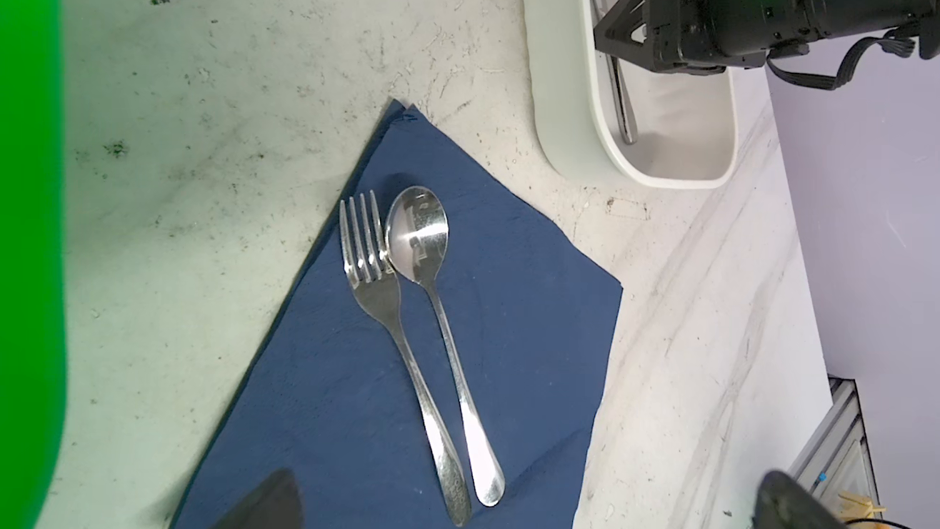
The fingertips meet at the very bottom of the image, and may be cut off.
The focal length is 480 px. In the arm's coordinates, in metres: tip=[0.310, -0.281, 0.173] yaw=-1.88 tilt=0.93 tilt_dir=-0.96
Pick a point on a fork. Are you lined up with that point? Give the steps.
Fork: at (372, 277)
Spot straight below the gripper: (304, 417)
Error right in the image ≈ 0.024 m
Error up in the image ≈ 0.058 m
Image right, in the arm's axes = (cos(yaw), sin(yaw)) = (cos(-1.88), sin(-1.88)) = (-0.304, -0.953)
Image up, in the arm's axes = (-sin(yaw), cos(yaw)) = (0.953, -0.304)
Move = error right × image right + error up × image up = 0.024 × (-0.304, -0.953) + 0.058 × (0.953, -0.304) = (0.048, -0.041) m
Goal = tip + move = (0.310, -0.281) + (0.048, -0.041) = (0.358, -0.322) m
Distance to move = √(0.048² + (-0.041)²) = 0.063 m
Lined up (within 0.02 m)? 0.063 ≥ 0.02, so no
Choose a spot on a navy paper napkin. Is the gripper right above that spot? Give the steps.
Navy paper napkin: at (325, 417)
Spot straight below the gripper: (304, 417)
Error right in the image ≈ 0.009 m
Error up in the image ≈ 0.000 m
Image right, in the arm's axes = (cos(yaw), sin(yaw)) = (cos(-1.88), sin(-1.88)) = (-0.304, -0.953)
Image up, in the arm's axes = (-sin(yaw), cos(yaw)) = (0.953, -0.304)
Move = error right × image right + error up × image up = 0.009 × (-0.304, -0.953) + 0.000 × (0.953, -0.304) = (-0.003, -0.009) m
Goal = tip + move = (0.310, -0.281) + (-0.003, -0.009) = (0.307, -0.290) m
Distance to move = √((-0.003)² + (-0.009)²) = 0.009 m
Lined up (within 0.02 m)? 0.009 < 0.02, so yes
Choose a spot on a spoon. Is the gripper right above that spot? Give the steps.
Spoon: at (415, 226)
Spot straight below the gripper: (304, 417)
Error right in the image ≈ 0.040 m
Error up in the image ≈ 0.082 m
Image right, in the arm's axes = (cos(yaw), sin(yaw)) = (cos(-1.88), sin(-1.88)) = (-0.304, -0.953)
Image up, in the arm's axes = (-sin(yaw), cos(yaw)) = (0.953, -0.304)
Move = error right × image right + error up × image up = 0.040 × (-0.304, -0.953) + 0.082 × (0.953, -0.304) = (0.066, -0.063) m
Goal = tip + move = (0.310, -0.281) + (0.066, -0.063) = (0.376, -0.344) m
Distance to move = √(0.066² + (-0.063)²) = 0.091 m
Lined up (within 0.02 m)? 0.091 ≥ 0.02, so no
